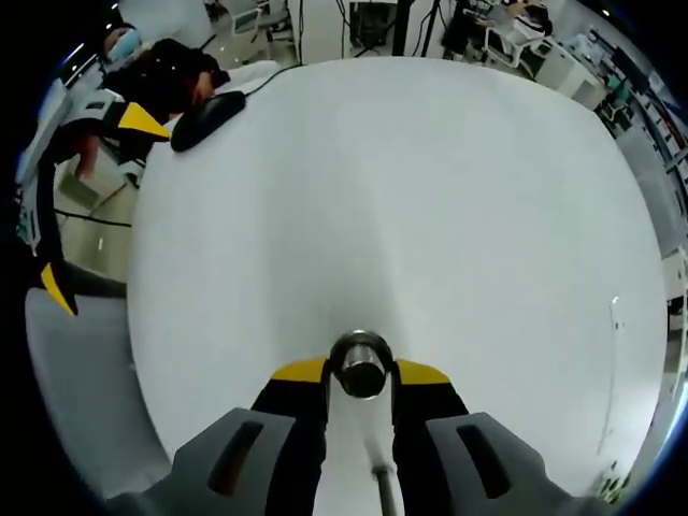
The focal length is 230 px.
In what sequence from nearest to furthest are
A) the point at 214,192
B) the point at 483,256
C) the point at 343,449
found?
the point at 343,449
the point at 483,256
the point at 214,192

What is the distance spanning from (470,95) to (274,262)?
319 mm

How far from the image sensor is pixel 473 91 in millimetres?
218

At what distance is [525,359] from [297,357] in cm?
18.6

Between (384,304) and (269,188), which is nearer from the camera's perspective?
(384,304)

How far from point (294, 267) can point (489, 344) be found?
16.1 cm

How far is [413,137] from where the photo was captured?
0.192m

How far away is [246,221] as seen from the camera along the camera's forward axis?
0.174m

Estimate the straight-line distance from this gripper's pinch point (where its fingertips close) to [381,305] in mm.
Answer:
47

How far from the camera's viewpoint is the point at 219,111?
191mm

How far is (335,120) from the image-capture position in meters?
0.199

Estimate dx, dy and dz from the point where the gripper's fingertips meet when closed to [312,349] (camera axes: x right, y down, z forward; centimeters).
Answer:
(-3.1, -0.1, 2.3)

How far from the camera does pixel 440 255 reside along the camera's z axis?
0.535 ft

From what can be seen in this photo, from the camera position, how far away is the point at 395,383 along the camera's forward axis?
87 mm

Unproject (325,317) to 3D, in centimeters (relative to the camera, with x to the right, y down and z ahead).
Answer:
(-1.8, 3.8, 15.4)

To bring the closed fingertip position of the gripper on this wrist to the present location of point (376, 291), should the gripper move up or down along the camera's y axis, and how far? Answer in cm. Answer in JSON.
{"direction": "up", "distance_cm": 4.1}

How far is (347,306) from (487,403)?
140 mm

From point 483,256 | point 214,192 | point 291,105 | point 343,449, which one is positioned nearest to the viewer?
point 343,449

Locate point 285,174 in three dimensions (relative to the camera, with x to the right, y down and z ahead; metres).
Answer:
(-0.058, -0.077, 0.184)

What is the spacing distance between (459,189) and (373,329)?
0.138 meters

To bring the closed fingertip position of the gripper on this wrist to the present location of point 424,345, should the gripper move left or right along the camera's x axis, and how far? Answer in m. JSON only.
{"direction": "right", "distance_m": 0.047}

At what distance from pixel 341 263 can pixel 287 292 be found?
0.145 feet

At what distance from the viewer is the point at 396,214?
0.172 m

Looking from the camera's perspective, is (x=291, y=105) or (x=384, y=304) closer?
(x=384, y=304)

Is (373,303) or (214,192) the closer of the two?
(373,303)

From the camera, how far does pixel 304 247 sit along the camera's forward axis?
0.548ft

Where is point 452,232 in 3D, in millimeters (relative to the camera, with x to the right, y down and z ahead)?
(80, -23, 167)
